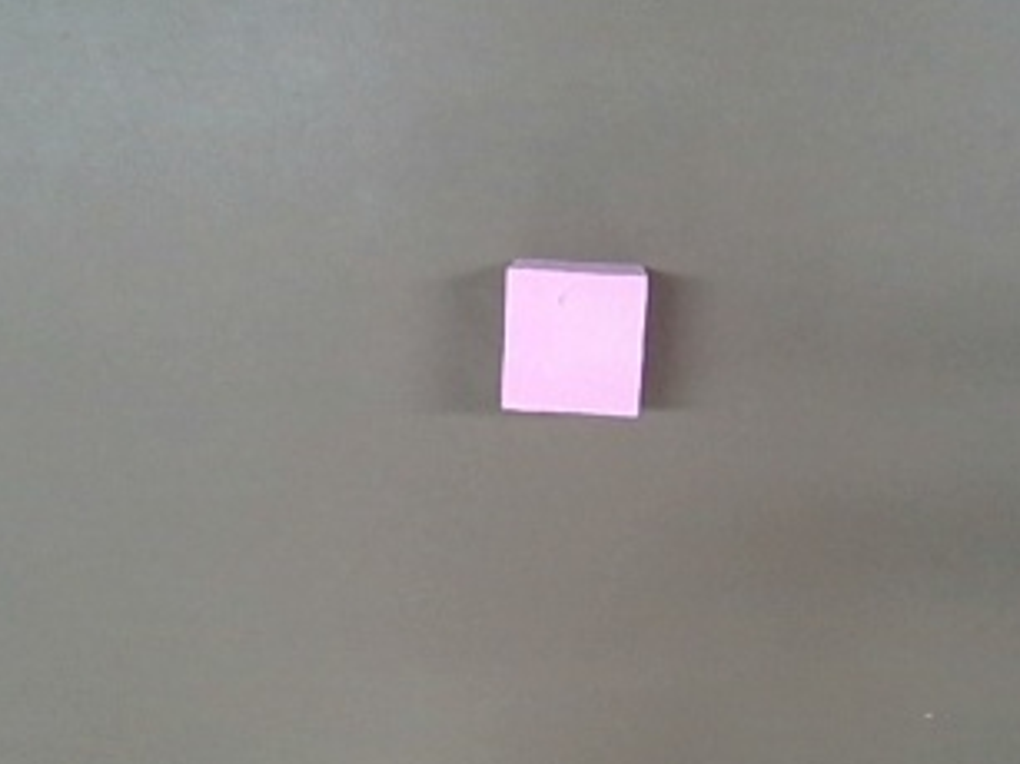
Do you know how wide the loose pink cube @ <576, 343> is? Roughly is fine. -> 6 centimetres
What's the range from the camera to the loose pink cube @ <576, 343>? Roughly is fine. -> 56 centimetres
